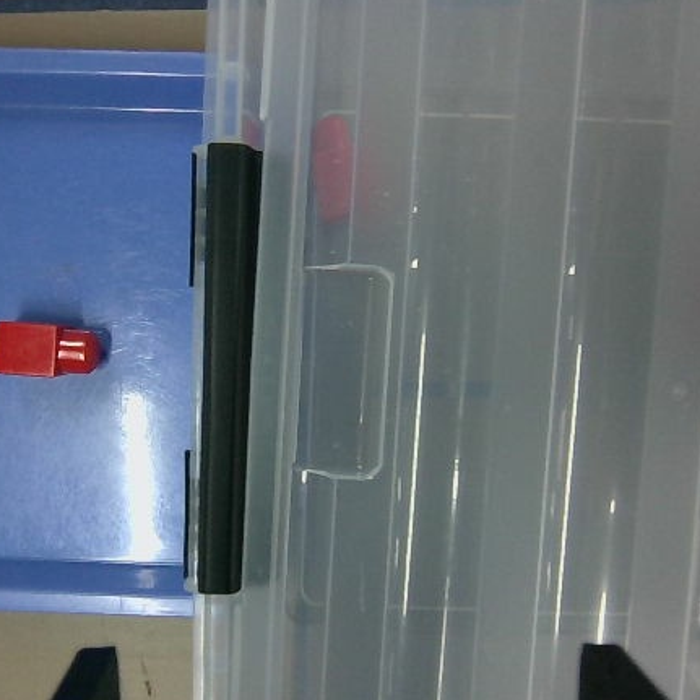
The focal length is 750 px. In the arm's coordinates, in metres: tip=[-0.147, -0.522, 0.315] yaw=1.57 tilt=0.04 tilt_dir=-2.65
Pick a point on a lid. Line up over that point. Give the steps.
Lid: at (10, 184)
Going straight down, the gripper lands at: (325, 442)
Gap right in the picture: about -0.192 m
Gap up in the picture: about 0.160 m
Picture right, in the arm's axes = (cos(yaw), sin(yaw)) = (cos(1.57), sin(1.57)) = (0.001, 1.000)
Picture up, in the arm's axes = (-sin(yaw), cos(yaw)) = (-1.000, 0.001)
Move = gap right * picture right + gap up * picture up = -0.192 * (0.001, 1.000) + 0.160 * (-1.000, 0.001) = (-0.160, -0.192) m
New position = tip + move = (-0.147, -0.522) + (-0.160, -0.192) = (-0.307, -0.714) m
Distance to move = sqrt((-0.160)^2 + (-0.192)^2) = 0.250 m
Already lined up (within 0.02 m)? 0.250 >= 0.02, so no
